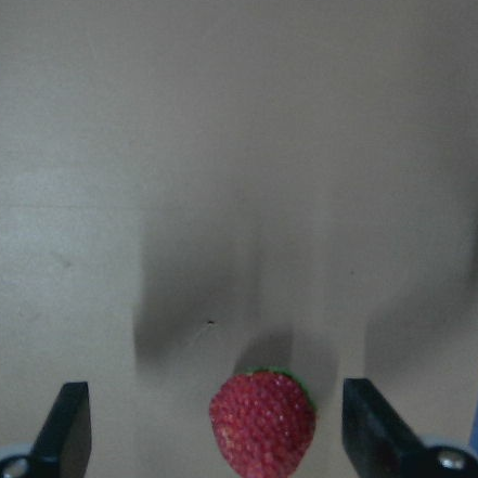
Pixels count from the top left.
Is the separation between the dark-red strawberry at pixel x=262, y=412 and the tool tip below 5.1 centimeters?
yes
